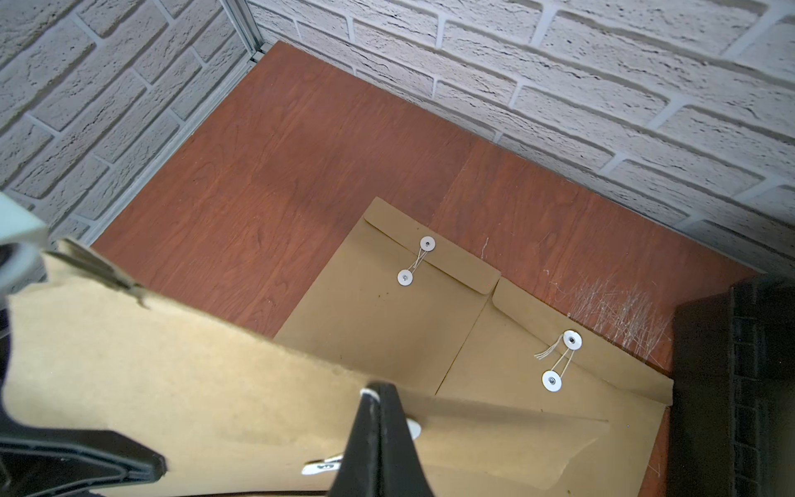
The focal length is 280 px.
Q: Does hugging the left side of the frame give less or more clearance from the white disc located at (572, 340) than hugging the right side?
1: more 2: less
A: 1
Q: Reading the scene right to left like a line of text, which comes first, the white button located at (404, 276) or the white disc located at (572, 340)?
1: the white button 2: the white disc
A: 2
